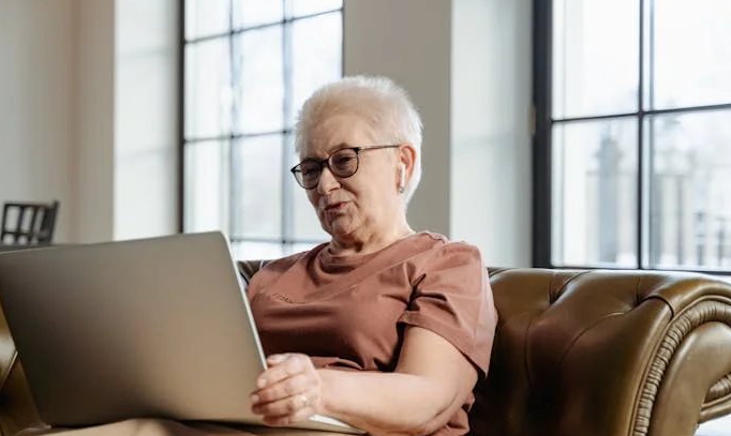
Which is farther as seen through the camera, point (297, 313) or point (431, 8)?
point (431, 8)

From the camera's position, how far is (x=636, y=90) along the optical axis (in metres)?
3.87

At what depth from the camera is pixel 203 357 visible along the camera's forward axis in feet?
4.88

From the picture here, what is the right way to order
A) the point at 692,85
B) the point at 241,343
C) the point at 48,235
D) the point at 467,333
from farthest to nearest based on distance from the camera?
the point at 48,235, the point at 692,85, the point at 467,333, the point at 241,343

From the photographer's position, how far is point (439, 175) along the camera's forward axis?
411cm

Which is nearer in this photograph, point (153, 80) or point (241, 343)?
point (241, 343)

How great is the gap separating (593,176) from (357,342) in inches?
93.3

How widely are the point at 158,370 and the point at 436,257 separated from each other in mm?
529

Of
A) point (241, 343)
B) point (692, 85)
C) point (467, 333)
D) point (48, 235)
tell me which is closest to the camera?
point (241, 343)

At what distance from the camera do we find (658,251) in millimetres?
3793

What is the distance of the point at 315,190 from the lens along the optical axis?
6.59 feet

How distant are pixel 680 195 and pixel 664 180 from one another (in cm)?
8

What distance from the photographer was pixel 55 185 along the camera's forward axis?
6.85 metres

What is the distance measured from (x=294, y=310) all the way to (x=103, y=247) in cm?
47

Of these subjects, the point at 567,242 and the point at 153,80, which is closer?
the point at 567,242

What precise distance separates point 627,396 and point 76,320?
778 mm

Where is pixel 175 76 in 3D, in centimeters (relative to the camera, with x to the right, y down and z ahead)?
(-105, -78, 640)

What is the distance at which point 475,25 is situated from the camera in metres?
4.12

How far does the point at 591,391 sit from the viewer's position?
5.53 feet

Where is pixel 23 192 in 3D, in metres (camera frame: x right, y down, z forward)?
(-2.04, -0.15, 6.87)

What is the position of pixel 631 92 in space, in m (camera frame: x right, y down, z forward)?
(0.89, -0.42, 3.89)

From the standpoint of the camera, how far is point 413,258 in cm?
187

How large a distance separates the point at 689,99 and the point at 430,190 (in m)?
0.96
